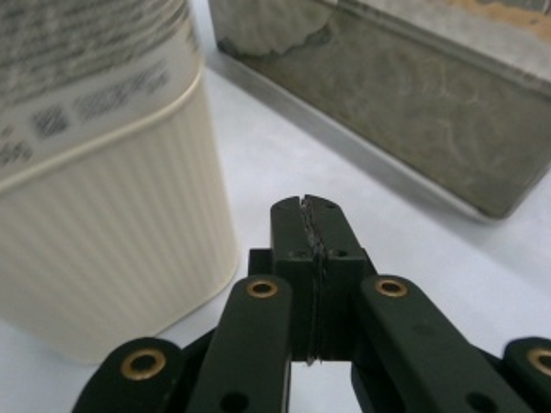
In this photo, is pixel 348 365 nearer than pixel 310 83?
Yes

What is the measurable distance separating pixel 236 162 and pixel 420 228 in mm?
117

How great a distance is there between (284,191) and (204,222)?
89 millimetres

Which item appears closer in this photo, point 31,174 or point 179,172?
point 31,174

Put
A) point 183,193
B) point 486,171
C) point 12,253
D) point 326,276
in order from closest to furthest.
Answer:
1. point 326,276
2. point 12,253
3. point 183,193
4. point 486,171

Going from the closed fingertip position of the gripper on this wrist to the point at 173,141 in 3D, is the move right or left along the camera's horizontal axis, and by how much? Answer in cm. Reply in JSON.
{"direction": "left", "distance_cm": 3.7}

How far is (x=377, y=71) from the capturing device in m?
0.202

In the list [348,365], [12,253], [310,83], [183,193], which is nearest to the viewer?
[12,253]

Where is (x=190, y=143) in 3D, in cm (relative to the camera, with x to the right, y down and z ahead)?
(-2.6, -1.9, 11.5)

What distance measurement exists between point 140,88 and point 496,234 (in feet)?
0.637

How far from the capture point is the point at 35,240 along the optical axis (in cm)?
10.0

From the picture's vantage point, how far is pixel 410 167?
0.226 m

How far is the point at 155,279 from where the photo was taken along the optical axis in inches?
5.78

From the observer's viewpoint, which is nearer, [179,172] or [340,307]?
[340,307]

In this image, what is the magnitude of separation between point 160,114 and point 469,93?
0.140 meters

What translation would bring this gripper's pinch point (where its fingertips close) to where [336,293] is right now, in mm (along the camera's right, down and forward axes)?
(6, 12, -35)

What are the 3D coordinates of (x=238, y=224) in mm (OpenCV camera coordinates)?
(-21, 10, 212)

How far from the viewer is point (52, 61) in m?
0.076

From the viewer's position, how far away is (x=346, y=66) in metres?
0.216

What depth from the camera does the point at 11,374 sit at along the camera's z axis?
16.7 centimetres

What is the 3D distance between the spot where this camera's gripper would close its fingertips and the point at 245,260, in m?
0.092

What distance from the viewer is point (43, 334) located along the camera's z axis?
0.446 ft

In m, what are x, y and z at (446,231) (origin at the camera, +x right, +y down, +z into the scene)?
(0.093, 0.014, 0.205)

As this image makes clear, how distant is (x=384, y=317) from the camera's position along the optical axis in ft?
0.205

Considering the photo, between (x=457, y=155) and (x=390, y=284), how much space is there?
148mm

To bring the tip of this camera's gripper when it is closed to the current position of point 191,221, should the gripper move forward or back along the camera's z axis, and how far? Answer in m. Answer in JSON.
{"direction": "forward", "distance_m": 0.025}

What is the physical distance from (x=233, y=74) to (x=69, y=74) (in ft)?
0.758
